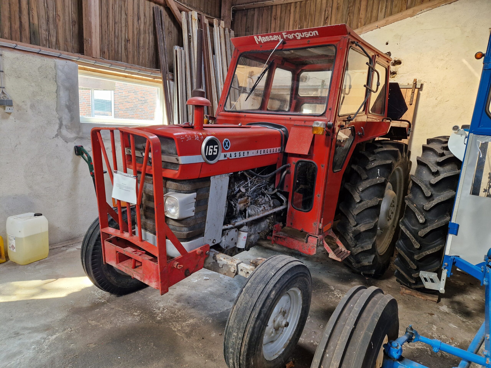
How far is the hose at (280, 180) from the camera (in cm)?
271.5
